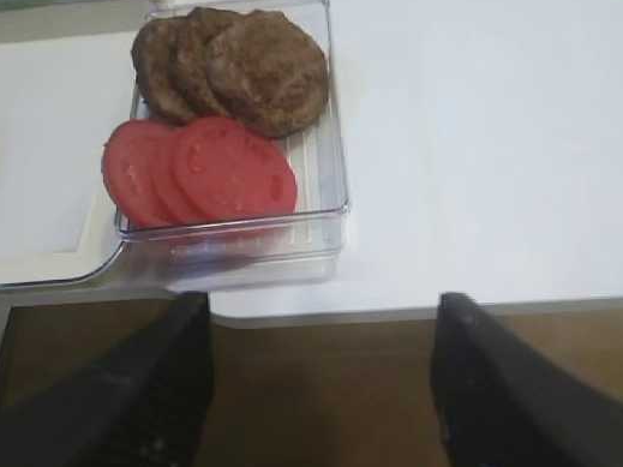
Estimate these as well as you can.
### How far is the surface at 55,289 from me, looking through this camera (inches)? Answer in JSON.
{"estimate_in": 13.9}

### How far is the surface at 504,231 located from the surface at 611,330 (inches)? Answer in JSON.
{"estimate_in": 38.0}

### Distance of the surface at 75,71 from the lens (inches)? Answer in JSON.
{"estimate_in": 18.5}

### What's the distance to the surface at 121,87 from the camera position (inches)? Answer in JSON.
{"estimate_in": 17.9}

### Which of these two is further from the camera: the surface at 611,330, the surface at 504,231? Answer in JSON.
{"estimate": "surface at 611,330"}

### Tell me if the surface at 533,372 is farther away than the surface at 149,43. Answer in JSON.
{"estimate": false}

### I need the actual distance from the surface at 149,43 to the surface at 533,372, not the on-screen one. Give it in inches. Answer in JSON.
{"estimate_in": 14.1}

